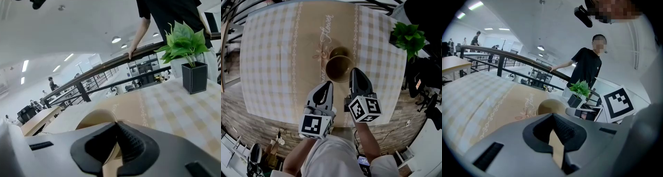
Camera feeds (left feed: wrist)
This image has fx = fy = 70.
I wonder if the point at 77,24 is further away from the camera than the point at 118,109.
Yes

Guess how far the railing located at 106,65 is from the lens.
Approx. 66.0 centimeters

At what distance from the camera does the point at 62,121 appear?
Approx. 48.7 centimeters

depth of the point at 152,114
Approx. 23.8 centimeters

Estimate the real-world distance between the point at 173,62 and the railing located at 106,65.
Approx. 55.5 centimeters

